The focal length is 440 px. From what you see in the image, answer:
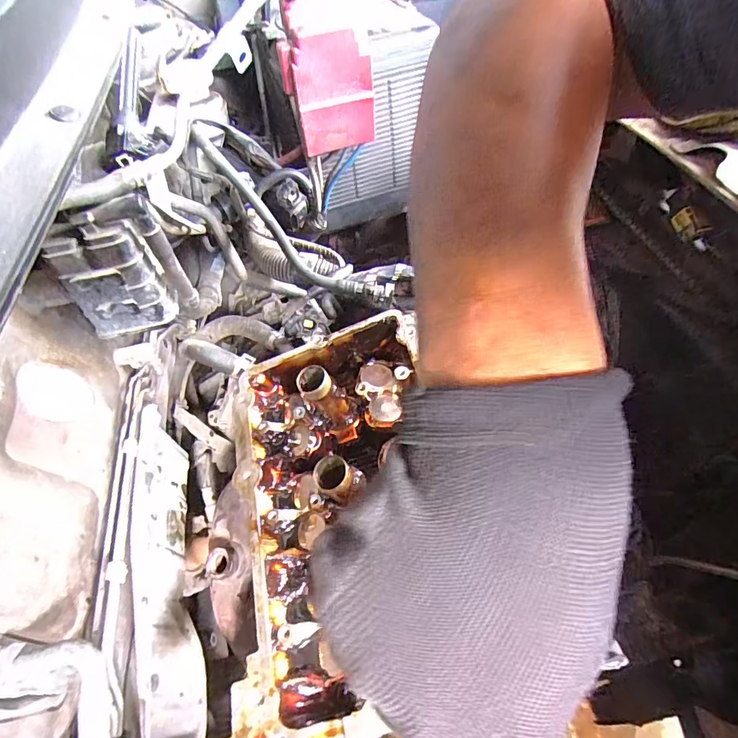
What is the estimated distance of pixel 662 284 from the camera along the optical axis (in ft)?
1.481

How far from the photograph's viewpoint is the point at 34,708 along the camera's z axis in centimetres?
29.6

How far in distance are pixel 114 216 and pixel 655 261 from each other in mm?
523

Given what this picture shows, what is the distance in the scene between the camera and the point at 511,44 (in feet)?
0.552

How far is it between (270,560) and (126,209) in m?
0.311

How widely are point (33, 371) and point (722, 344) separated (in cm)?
61.8

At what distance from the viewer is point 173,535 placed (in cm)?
49.5

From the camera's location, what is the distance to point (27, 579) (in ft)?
1.030

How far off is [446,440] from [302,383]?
257 millimetres

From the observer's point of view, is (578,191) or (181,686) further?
(181,686)

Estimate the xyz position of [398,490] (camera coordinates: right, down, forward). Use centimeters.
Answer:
(0.9, 3.6, 13.0)

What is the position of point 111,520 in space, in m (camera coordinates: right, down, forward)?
(-0.238, 0.140, 0.398)

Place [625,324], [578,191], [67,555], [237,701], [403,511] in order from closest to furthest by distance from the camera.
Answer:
[403,511] → [578,191] → [237,701] → [67,555] → [625,324]

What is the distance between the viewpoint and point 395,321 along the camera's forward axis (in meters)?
0.413

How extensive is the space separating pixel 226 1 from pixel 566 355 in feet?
2.386

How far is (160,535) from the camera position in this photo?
466 mm

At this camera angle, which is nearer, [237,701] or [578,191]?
[578,191]

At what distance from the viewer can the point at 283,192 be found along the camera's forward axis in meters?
0.494

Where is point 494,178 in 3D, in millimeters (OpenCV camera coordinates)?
(42, -64, 150)

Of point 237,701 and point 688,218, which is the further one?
point 688,218

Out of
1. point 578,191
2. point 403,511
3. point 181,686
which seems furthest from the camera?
point 181,686

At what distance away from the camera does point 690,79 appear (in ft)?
0.590

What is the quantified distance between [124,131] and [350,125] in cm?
24.1
